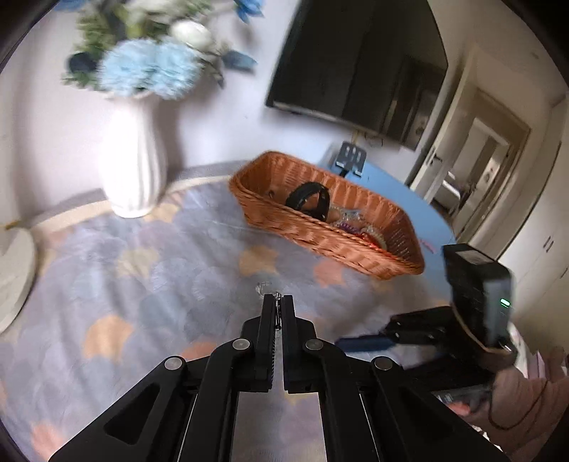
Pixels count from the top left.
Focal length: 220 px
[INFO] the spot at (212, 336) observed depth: 17.9 cm
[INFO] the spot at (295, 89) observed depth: 27.1 cm
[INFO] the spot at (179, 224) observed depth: 26.7 cm
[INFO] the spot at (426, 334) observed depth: 16.2 cm
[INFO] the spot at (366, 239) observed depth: 32.3 cm
